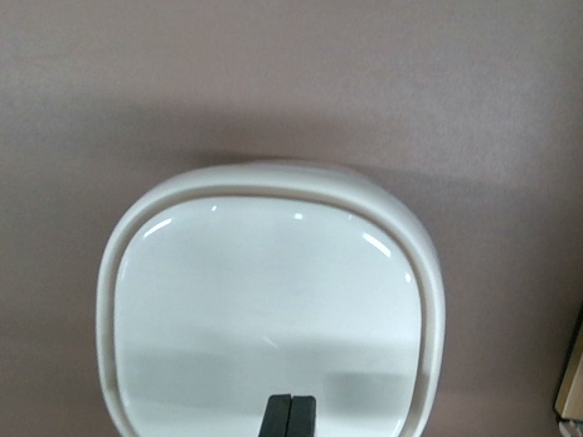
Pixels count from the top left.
How far away does the spot at 503,427 sit from the point where this was shot? No need to be exact. Reply in plain English.
Answer: 318mm.
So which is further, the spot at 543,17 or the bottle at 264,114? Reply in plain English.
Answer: I can't answer that: there isn't a bottle in the photo.
Quick one: depth of the spot at 207,82? No need to be exact. Reply in plain English.
Answer: 301mm or so.
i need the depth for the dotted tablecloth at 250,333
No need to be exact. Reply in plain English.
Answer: I can't see the dotted tablecloth here.
Give the pixel coordinates of the lid.
Answer: 265,320
